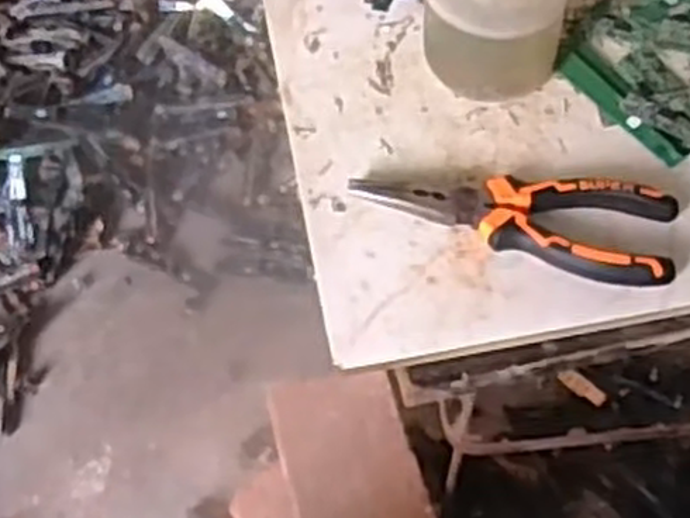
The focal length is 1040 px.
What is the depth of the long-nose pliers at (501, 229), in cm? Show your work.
Opposite edges: (349, 180), (662, 223)
Physical span parallel to the image plane ~ 15.7 cm
Apparent span = sqrt((662 - 349)**2 + (223 - 180)**2) = 316 px
Distance from the camera = focal length * physical span / apparent span = 1040 * 15.7 / 316 = 51.7 cm
